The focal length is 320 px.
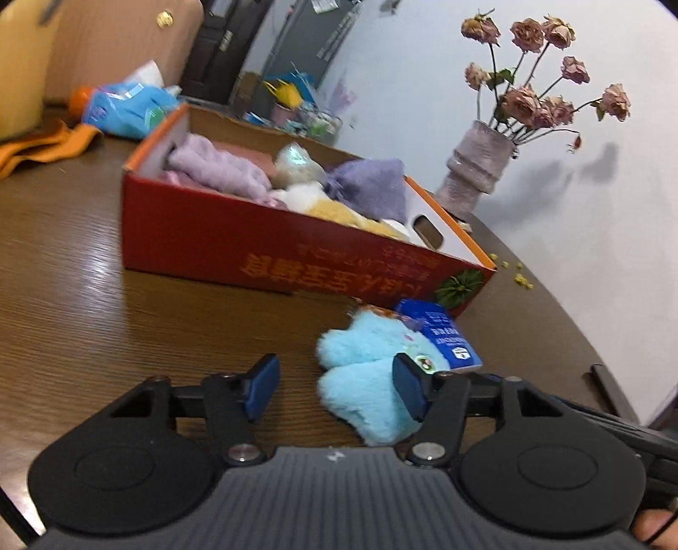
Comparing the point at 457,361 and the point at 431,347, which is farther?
the point at 457,361

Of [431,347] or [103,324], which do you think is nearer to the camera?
[103,324]

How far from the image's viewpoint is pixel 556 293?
2.121ft

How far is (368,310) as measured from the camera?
0.216m

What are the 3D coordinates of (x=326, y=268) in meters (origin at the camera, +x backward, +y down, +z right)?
(-0.227, -0.009, -0.008)

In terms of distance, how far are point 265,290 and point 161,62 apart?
1.427 ft

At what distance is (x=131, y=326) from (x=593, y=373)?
24.37 inches

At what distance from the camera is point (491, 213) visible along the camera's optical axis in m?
0.866

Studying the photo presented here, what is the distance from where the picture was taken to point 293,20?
83.05 inches

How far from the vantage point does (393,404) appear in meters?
0.154

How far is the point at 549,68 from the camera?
25.54 inches

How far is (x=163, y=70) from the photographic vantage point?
0.362 metres

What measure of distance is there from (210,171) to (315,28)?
2976 millimetres

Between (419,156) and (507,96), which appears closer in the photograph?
(507,96)

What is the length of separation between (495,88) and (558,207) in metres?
0.353

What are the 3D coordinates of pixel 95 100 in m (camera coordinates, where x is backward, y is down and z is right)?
(-0.269, -0.238, -0.318)

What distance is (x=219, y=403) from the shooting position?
8.0cm
